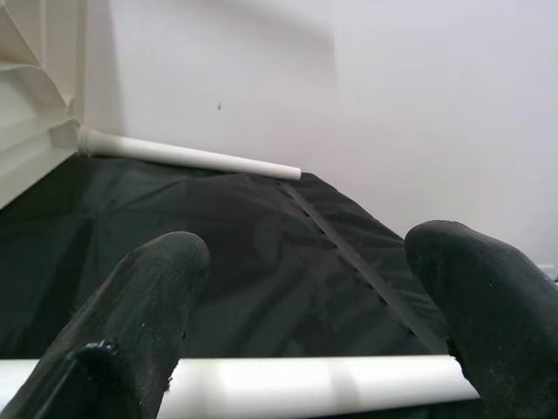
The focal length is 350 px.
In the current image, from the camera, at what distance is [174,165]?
2.027ft

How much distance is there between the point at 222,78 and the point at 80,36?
0.225 m

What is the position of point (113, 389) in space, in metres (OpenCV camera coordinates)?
(-0.027, 0.031, 0.057)

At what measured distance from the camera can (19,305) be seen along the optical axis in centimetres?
21.8

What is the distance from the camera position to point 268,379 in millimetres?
201

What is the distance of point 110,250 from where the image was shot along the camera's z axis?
296mm

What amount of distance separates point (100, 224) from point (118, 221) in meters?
0.017

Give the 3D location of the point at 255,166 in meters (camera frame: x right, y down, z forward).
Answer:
(-0.041, -0.065, 0.646)

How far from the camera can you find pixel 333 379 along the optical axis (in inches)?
8.43

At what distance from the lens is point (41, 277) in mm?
246

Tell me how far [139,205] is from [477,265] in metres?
0.375

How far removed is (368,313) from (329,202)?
0.303 m

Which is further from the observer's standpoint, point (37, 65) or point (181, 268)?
point (37, 65)

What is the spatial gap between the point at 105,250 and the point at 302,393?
0.645 feet

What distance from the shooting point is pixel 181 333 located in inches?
3.23

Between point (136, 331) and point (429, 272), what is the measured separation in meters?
0.070

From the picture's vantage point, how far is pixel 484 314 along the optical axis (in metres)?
0.070

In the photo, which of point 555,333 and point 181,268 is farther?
point 181,268

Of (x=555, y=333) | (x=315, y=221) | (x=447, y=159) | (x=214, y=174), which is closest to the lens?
(x=555, y=333)

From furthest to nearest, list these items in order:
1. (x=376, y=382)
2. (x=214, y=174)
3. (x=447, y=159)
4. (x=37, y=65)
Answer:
(x=447, y=159)
(x=214, y=174)
(x=37, y=65)
(x=376, y=382)

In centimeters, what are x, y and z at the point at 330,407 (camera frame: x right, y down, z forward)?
(3.1, 11.9, 20.4)

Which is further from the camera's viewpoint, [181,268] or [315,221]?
[315,221]

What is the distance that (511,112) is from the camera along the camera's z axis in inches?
32.19
